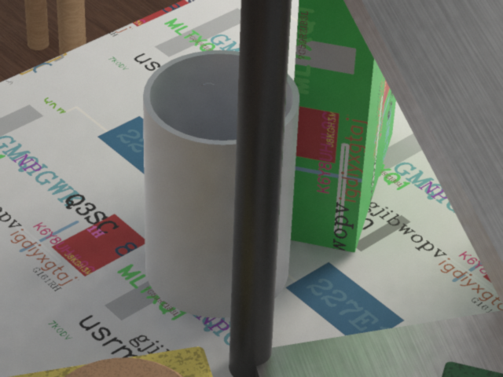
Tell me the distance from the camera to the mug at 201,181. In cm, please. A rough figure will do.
74 centimeters
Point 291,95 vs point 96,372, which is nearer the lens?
point 96,372
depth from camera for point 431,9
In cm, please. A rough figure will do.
51 centimeters
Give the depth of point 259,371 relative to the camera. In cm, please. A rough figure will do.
75 centimeters
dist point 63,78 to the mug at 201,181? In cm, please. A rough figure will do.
22 centimeters
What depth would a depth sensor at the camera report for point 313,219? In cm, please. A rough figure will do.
83 centimeters
